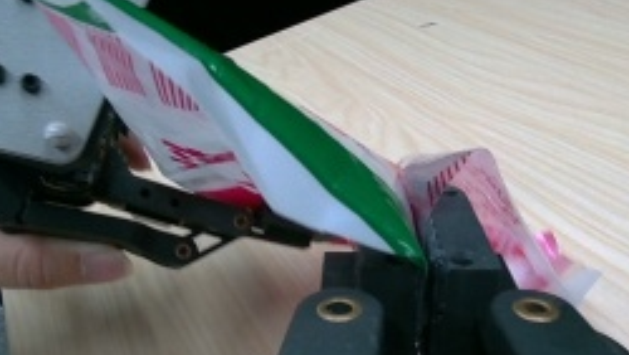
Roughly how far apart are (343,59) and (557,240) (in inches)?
10.54

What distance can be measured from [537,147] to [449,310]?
0.277 metres

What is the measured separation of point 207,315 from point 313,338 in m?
0.220

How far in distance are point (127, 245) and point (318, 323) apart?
13.1 cm

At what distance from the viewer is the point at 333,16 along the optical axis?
0.555 m

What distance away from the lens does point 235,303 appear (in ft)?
0.905

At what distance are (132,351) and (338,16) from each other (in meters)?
0.392

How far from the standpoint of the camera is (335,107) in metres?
0.411

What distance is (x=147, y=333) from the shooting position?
27.3cm

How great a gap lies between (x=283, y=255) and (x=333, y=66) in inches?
8.65

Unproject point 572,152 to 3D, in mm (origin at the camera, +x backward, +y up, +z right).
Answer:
(-313, 15, 153)

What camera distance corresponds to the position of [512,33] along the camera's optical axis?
0.450m

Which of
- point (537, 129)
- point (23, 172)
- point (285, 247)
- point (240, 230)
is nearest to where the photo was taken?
point (23, 172)

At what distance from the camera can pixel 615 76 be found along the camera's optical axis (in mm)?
368

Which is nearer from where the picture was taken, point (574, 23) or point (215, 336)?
point (215, 336)

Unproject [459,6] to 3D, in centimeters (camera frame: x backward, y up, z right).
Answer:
(-51.8, 16.4, 14.0)

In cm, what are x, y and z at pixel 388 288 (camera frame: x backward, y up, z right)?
(-8.0, -1.6, 1.1)

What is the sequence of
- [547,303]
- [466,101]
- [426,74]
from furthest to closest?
[426,74], [466,101], [547,303]

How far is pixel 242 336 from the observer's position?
25.8 cm

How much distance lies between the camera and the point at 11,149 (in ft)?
0.408

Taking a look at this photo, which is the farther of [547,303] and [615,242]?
[615,242]

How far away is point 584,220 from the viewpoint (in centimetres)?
26.9

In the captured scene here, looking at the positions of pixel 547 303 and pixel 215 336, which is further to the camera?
pixel 215 336
